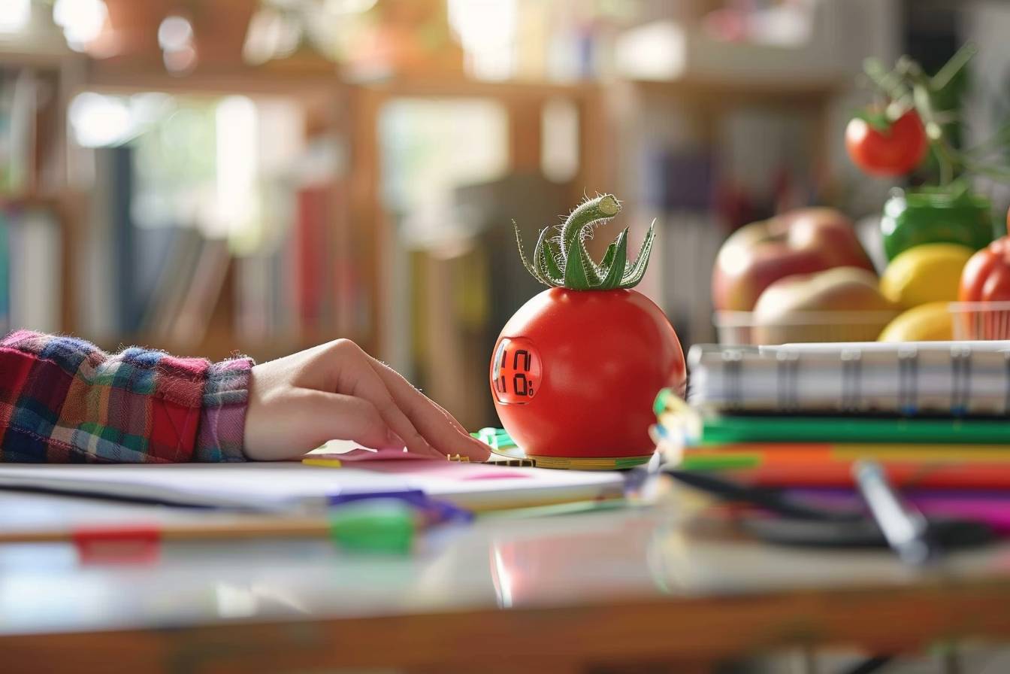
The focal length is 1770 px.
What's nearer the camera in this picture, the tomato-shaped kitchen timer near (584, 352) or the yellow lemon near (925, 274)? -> tomato-shaped kitchen timer
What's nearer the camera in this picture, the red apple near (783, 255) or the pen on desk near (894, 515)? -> pen on desk
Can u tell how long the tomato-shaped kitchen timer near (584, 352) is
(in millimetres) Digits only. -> 105
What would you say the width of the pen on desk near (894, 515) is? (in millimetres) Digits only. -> 11
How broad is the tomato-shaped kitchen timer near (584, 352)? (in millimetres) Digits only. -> 74
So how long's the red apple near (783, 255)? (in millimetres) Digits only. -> 87
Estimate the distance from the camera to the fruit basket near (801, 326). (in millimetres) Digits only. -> 890
